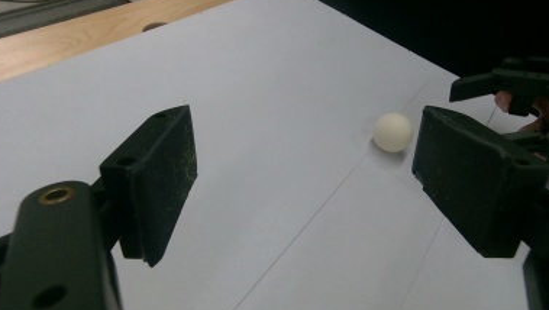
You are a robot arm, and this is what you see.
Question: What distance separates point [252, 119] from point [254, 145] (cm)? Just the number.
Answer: 3.6

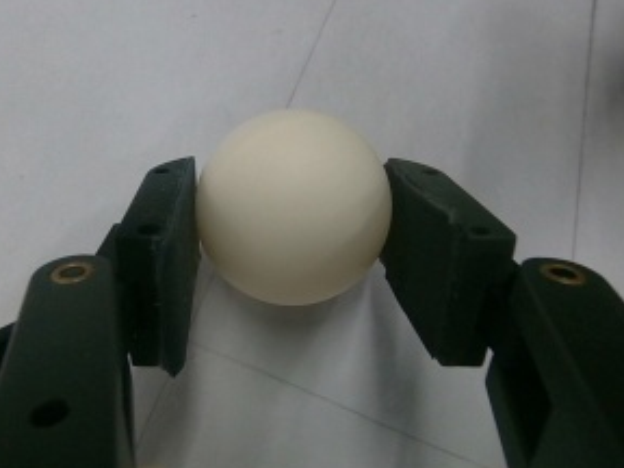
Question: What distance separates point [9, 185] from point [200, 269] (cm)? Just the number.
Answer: 4.9

